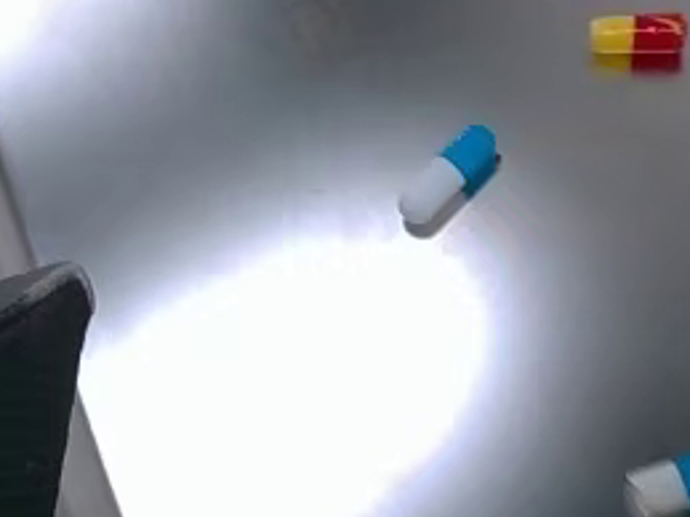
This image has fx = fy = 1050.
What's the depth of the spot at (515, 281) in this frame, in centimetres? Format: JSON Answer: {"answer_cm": 19.0}
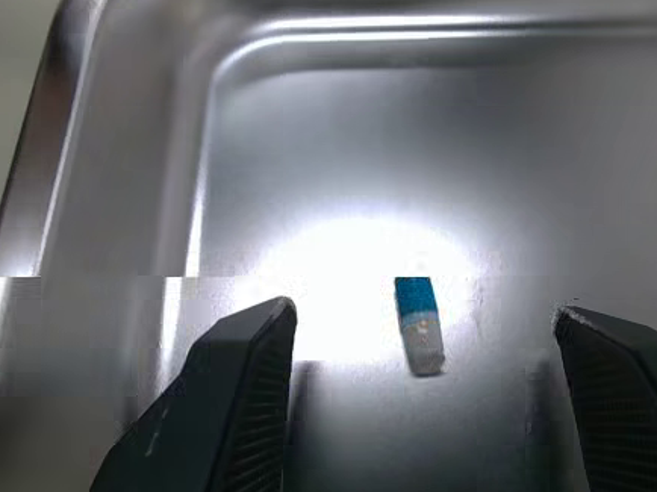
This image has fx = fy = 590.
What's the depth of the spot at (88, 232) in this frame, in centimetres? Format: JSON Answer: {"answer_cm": 11.5}
